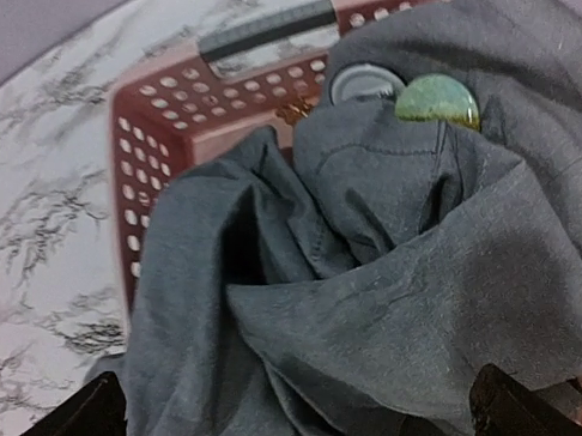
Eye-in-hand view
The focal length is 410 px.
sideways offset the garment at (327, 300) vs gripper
Around 0.4 inches right.
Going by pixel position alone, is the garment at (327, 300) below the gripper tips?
No.
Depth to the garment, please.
5.3 inches or so.
